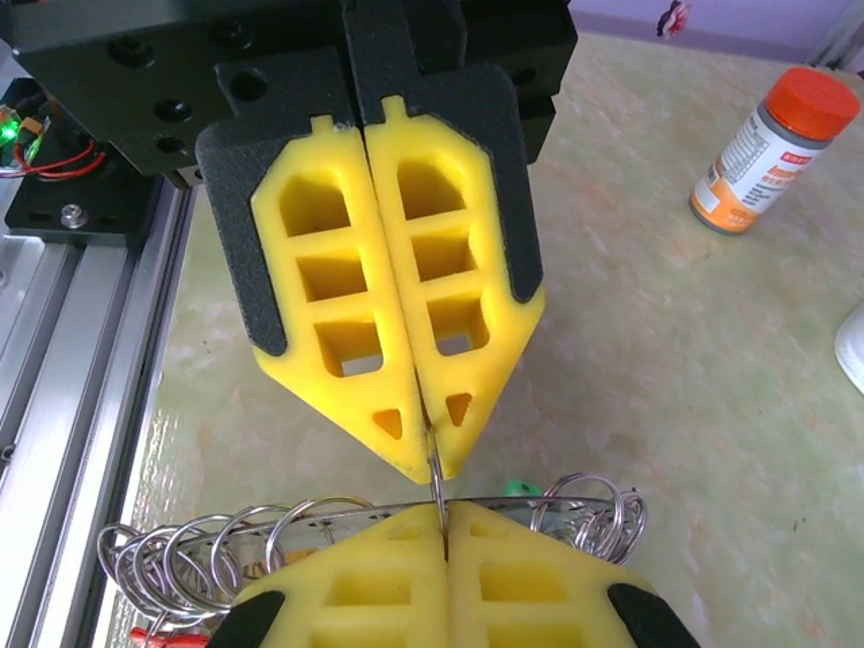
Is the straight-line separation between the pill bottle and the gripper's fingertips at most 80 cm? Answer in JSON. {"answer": true}
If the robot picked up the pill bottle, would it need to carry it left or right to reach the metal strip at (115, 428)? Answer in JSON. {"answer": "left"}
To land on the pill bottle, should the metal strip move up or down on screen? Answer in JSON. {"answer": "up"}
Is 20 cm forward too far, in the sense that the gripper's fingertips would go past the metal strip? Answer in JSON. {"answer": true}
